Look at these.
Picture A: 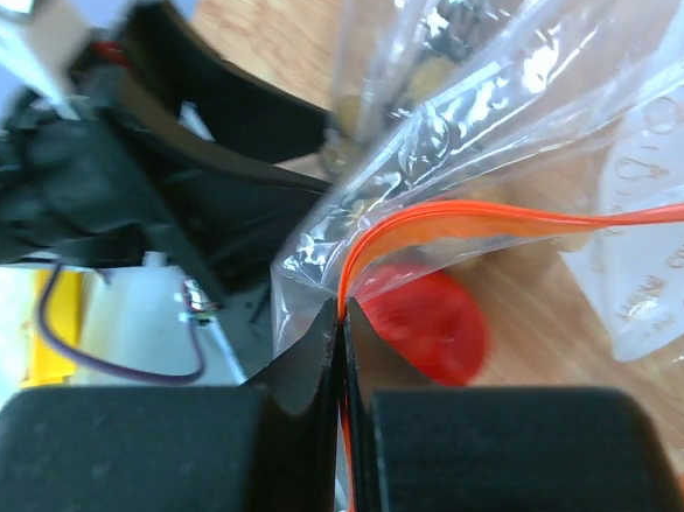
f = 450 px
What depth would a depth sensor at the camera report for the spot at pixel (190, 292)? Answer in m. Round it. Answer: 0.43 m
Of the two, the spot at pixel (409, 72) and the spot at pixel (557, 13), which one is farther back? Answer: The spot at pixel (409, 72)
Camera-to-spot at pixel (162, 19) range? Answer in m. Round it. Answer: 0.21 m
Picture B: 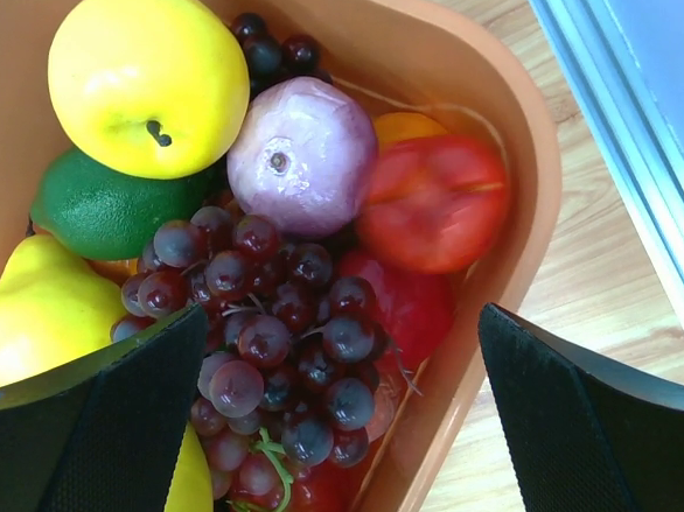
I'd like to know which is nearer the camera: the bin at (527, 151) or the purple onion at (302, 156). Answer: The bin
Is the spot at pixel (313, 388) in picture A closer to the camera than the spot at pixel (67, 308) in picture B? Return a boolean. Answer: True
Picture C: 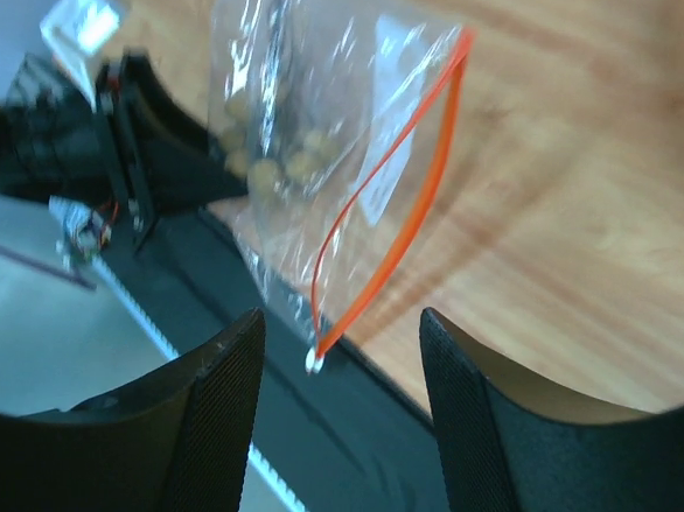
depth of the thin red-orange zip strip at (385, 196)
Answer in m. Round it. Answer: 0.36 m
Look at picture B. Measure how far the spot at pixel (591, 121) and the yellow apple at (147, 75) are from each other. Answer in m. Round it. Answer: 0.30 m
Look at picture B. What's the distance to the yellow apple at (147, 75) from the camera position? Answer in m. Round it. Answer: 0.17 m
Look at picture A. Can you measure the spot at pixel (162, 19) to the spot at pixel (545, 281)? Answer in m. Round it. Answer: 0.21 m
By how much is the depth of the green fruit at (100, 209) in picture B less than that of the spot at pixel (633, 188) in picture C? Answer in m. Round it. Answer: 0.06 m
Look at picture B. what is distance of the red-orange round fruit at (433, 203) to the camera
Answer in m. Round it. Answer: 0.19 m
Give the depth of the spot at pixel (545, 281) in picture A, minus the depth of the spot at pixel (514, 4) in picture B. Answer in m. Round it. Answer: -0.13 m
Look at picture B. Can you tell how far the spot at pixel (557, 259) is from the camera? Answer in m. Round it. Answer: 0.32 m
